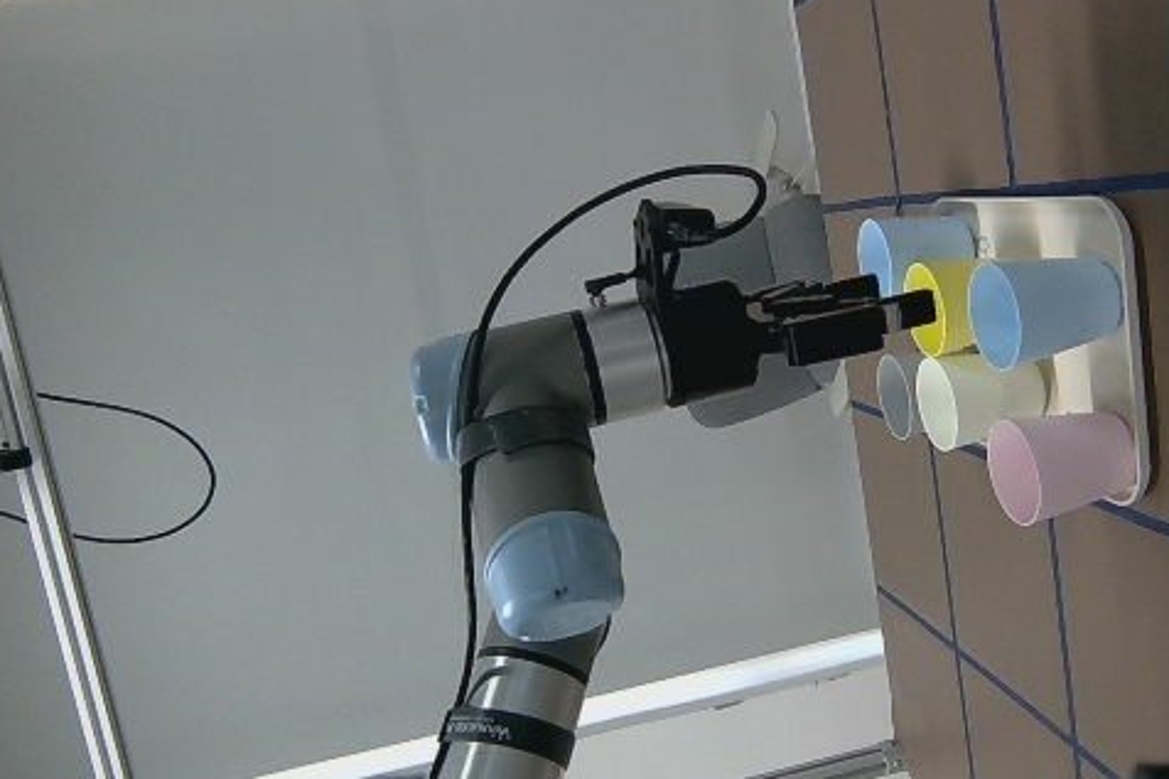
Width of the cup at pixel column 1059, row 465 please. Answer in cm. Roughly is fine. 7 cm
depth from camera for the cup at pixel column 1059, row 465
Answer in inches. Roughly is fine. 31 in
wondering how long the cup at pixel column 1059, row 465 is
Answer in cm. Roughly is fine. 10 cm
